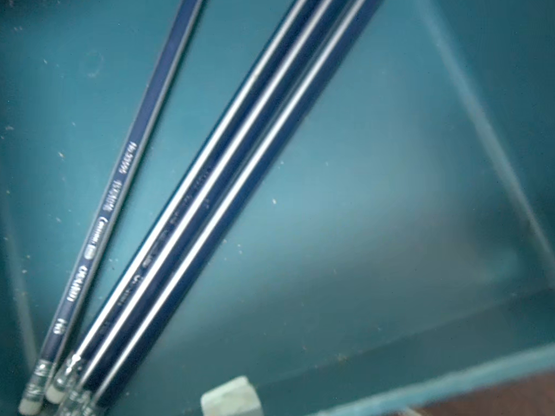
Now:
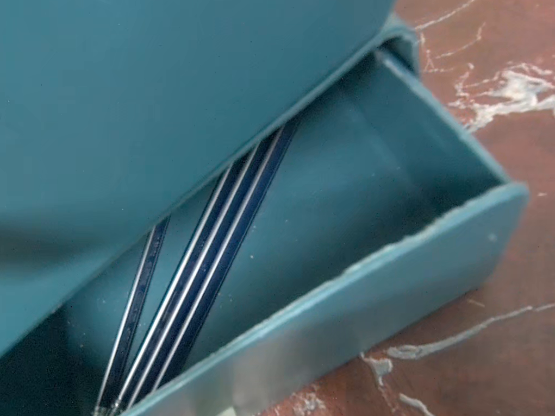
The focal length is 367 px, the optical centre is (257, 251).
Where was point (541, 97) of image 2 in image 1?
out of view
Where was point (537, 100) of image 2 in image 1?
out of view
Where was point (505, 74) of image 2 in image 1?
out of view
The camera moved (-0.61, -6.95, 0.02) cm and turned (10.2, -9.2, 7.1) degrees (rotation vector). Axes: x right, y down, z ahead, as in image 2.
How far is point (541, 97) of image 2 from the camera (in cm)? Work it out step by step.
Same point in image 1: out of view, so can't triangulate
Depth by eye ≈ 12.9 cm
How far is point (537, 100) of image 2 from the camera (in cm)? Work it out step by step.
Same point in image 1: out of view, so can't triangulate
Depth by eye ≈ 12.9 cm
